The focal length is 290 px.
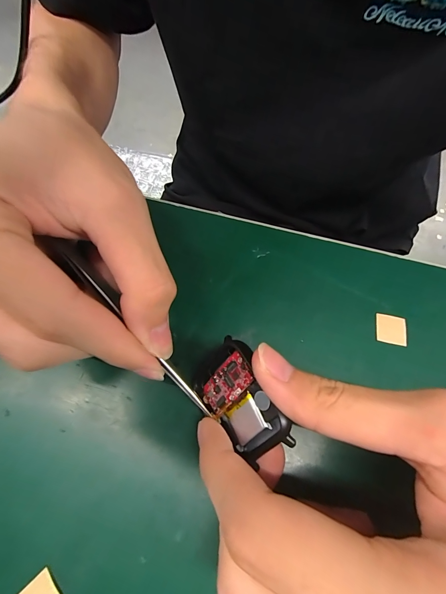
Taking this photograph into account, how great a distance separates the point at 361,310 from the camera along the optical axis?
0.520 feet

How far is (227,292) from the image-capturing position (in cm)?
16.0

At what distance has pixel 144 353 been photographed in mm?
117

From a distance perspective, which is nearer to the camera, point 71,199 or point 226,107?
point 71,199

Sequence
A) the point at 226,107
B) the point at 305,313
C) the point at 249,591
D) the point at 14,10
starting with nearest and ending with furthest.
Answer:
1. the point at 249,591
2. the point at 305,313
3. the point at 226,107
4. the point at 14,10

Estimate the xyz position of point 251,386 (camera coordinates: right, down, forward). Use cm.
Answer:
(1.1, 3.6, 11.6)

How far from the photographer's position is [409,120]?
0.227m

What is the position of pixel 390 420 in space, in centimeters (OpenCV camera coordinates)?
(5.3, 3.9, 9.1)

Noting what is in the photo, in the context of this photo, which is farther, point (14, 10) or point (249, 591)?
point (14, 10)

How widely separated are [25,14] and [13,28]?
2.212 metres

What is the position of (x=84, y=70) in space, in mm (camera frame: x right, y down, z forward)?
(-106, -174, 223)

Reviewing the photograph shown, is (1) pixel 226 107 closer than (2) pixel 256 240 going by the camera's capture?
No

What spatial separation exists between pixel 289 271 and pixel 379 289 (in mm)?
51

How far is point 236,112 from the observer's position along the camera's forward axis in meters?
0.300

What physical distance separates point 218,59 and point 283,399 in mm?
298

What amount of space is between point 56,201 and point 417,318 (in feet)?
0.592

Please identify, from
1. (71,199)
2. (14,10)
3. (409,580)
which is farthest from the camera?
(14,10)

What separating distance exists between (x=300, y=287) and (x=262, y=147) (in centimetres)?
21.7

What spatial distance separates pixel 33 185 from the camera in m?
0.104

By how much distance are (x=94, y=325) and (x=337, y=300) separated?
124 mm

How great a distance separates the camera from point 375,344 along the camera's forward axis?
0.494 ft

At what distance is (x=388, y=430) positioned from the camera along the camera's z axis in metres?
0.091

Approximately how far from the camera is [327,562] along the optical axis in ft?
0.218
